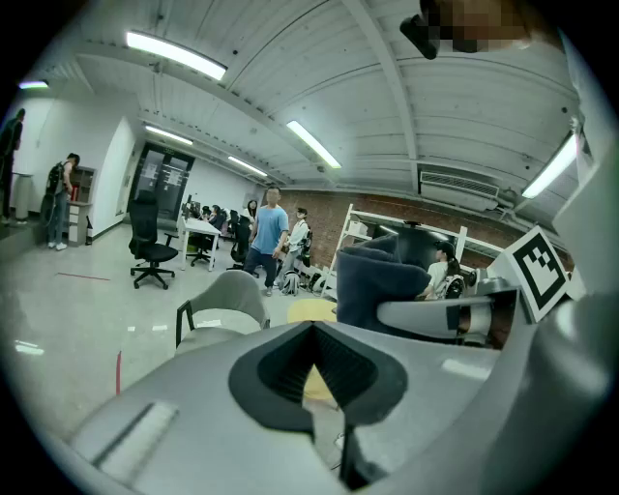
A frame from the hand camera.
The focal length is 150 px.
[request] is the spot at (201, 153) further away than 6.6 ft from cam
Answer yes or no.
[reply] yes
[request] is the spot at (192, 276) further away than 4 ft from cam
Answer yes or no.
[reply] yes
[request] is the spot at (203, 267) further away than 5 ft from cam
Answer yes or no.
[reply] yes
